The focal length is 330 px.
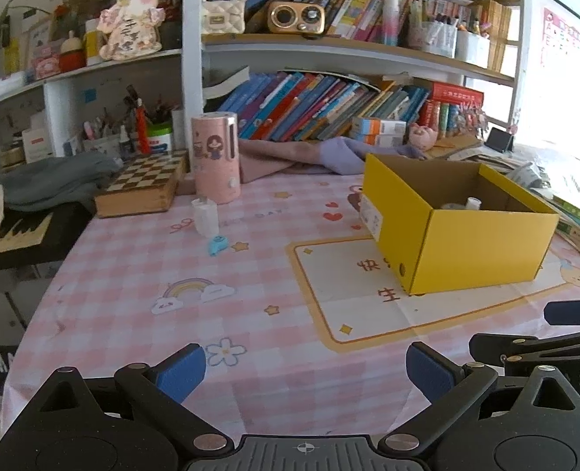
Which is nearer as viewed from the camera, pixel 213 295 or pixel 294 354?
pixel 294 354

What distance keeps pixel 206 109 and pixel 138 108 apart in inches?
7.29

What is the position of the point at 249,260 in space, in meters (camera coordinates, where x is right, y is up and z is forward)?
(-0.055, -0.033, 0.445)

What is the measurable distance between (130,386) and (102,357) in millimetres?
272

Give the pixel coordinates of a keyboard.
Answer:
(21, 232)

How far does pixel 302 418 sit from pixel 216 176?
1.390 feet

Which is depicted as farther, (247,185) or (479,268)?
(247,185)

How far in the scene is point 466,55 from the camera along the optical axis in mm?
714

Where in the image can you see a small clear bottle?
[205,218]

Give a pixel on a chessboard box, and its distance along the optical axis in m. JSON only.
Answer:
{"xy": [144, 183], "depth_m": 0.571}

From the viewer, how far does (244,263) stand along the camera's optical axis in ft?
1.440

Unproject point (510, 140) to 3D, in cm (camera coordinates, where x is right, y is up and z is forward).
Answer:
(65.9, 30.7, 80.1)

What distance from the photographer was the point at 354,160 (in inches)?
30.33

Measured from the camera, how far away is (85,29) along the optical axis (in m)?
0.601

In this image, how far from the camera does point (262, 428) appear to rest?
1.020ft

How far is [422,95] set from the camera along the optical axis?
2.842ft

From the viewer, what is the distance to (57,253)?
48.2cm

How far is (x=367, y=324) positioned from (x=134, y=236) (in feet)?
1.282

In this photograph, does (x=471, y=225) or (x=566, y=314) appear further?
(x=471, y=225)

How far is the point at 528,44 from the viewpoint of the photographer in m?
0.694

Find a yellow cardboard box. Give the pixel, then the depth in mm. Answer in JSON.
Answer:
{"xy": [477, 245], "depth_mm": 355}
